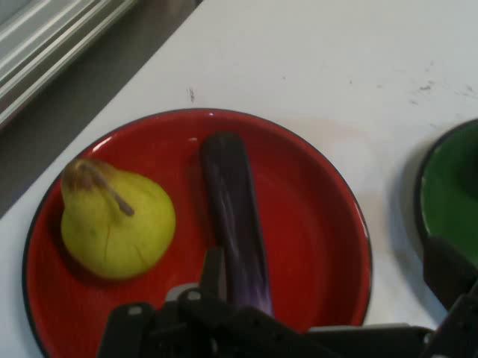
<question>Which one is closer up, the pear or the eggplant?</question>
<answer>The pear</answer>
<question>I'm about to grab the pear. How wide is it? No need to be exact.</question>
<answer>74 mm</answer>
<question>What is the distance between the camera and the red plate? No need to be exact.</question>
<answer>370 mm</answer>
